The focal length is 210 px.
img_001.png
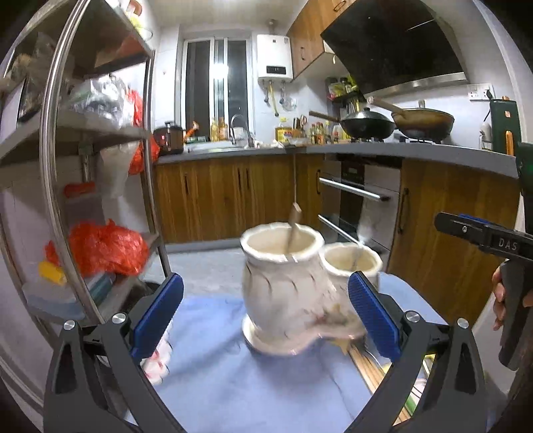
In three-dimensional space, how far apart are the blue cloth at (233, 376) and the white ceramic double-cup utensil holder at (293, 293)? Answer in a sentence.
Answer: The blue cloth at (233, 376) and the white ceramic double-cup utensil holder at (293, 293) are 5.2 in apart.
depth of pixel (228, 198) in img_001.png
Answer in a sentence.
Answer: Relative to the camera, pixel (228, 198) in img_001.png sits at a depth of 60.3 in.
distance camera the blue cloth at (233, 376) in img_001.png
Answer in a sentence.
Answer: The distance from the camera to the blue cloth at (233, 376) in img_001.png comes out to 7.3 in.
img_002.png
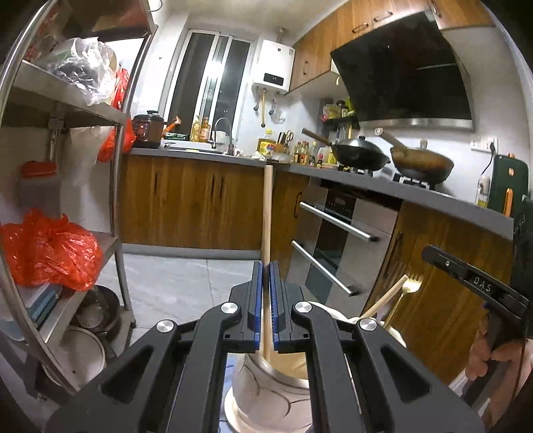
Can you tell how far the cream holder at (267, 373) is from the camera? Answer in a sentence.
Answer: The cream holder at (267, 373) lies at roughly 3.5 in from the camera.
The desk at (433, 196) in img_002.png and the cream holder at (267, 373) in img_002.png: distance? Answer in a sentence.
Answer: The cream holder at (267, 373) in img_002.png lies at a distance from the desk at (433, 196) in img_002.png of about 21.0 in.
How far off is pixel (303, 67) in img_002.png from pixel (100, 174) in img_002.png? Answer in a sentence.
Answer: Pixel (100, 174) in img_002.png and pixel (303, 67) in img_002.png are 71.3 in apart.
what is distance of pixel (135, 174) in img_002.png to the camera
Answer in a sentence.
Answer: Looking through the camera, pixel (135, 174) in img_002.png is about 46.4 in away.
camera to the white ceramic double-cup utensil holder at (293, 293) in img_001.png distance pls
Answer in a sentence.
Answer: The white ceramic double-cup utensil holder at (293, 293) in img_001.png has a depth from the camera of 7.1 in.
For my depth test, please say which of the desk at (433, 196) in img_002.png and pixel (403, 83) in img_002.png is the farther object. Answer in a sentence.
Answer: Of the desk at (433, 196) in img_002.png and pixel (403, 83) in img_002.png, the one with the larger depth is pixel (403, 83) in img_002.png.
